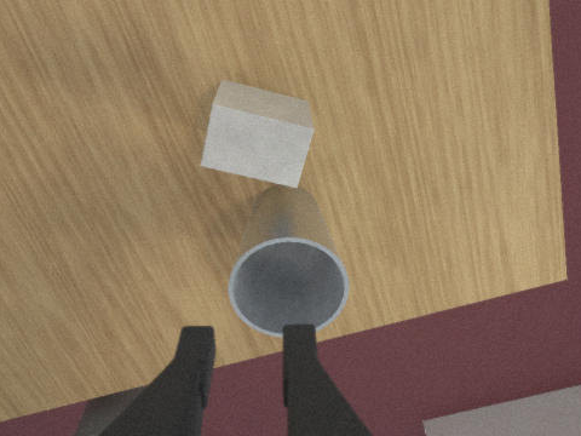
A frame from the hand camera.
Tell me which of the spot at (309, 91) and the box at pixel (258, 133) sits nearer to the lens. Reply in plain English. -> The closer one is the box at pixel (258, 133).
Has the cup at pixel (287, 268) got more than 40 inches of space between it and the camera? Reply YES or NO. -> NO
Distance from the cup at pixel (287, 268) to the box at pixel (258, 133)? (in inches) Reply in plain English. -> Best guess: 5 inches.
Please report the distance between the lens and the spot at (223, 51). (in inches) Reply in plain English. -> Close to 15 inches.
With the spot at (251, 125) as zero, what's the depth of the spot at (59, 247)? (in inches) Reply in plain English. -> 5 inches more distance.
